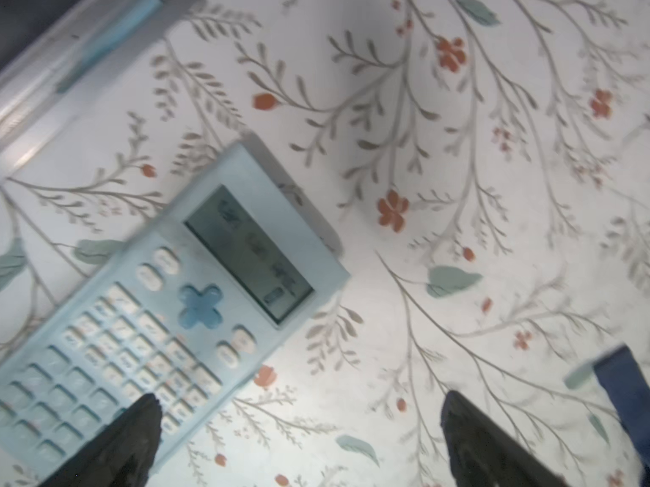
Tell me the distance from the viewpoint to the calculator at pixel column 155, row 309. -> 4.6 inches
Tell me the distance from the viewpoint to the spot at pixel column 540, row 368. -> 7.2 inches
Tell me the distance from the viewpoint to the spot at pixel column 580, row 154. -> 6.7 inches
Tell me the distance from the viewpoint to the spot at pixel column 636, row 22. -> 6.5 inches
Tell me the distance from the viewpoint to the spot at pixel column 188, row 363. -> 4.7 inches
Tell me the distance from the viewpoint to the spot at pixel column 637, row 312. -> 7.6 inches
